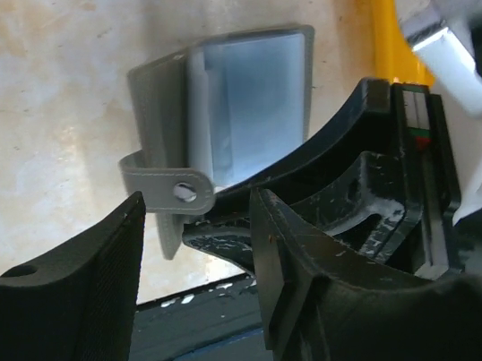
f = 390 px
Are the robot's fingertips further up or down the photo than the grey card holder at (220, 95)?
down
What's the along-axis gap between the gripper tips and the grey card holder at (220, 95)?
roughly 9.9 cm
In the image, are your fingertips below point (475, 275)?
no
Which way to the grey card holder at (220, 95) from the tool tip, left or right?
right
